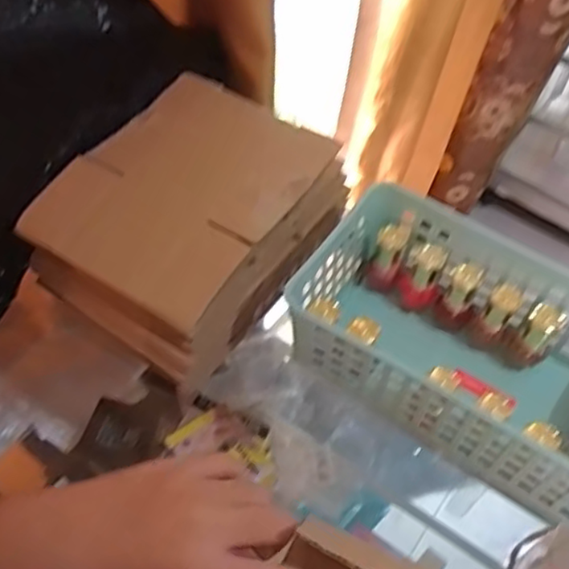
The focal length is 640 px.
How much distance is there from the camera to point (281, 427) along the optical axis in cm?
87.3

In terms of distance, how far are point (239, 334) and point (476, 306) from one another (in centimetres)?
18.0

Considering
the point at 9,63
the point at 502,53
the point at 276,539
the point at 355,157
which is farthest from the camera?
the point at 502,53

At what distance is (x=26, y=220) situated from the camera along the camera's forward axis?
0.465 metres

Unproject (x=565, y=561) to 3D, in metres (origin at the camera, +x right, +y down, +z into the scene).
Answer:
(0.231, 0.228, 0.506)

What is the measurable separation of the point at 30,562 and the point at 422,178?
4.060 feet

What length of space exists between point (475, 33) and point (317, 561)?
3.359 ft

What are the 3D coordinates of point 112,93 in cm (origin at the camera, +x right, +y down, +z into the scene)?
(-13.7, -15.1, 52.9)

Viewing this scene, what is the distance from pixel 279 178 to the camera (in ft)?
1.623

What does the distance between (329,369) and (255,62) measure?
0.882 ft

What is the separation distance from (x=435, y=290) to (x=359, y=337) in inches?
3.70

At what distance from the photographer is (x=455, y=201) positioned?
1.674m

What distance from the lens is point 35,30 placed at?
0.582m

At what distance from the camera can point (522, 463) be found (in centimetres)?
52.3

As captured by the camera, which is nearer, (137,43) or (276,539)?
(276,539)

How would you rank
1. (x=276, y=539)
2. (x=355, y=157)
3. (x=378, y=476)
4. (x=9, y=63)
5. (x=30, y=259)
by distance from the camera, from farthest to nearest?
1. (x=378, y=476)
2. (x=355, y=157)
3. (x=9, y=63)
4. (x=30, y=259)
5. (x=276, y=539)

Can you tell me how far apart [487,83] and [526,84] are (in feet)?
0.294

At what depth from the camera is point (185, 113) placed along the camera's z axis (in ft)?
1.754

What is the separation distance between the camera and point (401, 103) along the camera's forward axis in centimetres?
106.7

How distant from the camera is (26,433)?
2.185 feet

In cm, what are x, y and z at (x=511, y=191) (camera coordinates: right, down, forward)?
(64.4, -26.0, 184.2)

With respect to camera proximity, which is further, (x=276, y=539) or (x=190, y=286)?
(x=190, y=286)

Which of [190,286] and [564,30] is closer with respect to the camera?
[190,286]
